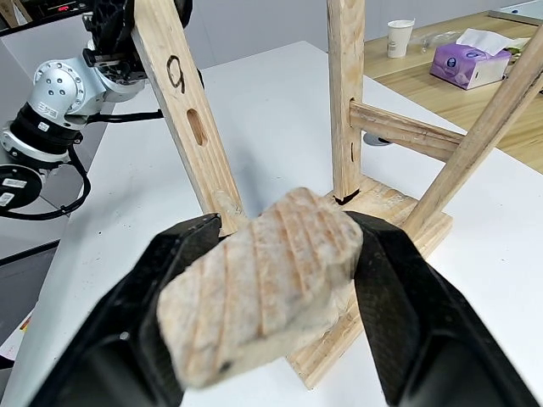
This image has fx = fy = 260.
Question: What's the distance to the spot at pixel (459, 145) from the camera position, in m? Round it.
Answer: About 0.18 meters

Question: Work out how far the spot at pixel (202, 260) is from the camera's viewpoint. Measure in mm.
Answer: About 66 millimeters

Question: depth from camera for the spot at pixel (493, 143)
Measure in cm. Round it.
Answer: About 16 centimeters

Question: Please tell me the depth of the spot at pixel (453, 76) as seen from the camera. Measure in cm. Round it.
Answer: About 57 centimeters

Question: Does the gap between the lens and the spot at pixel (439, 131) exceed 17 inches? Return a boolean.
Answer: False

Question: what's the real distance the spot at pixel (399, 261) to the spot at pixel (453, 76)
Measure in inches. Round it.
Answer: About 28 inches

